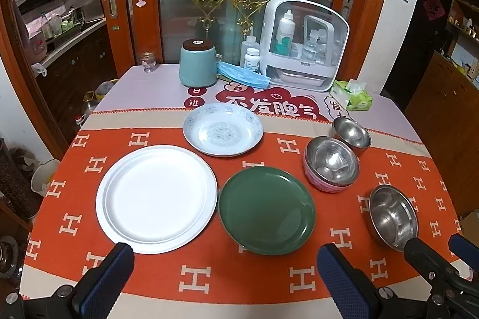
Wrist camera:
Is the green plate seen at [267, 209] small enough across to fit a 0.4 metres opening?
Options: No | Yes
Yes
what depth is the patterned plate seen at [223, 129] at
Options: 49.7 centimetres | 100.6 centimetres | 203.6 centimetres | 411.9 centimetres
49.7 centimetres
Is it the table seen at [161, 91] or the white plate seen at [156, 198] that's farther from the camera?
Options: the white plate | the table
the table
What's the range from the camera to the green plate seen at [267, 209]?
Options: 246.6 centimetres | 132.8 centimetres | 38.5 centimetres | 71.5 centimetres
38.5 centimetres
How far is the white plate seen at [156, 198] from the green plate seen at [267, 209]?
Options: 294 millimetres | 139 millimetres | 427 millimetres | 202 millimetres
202 millimetres
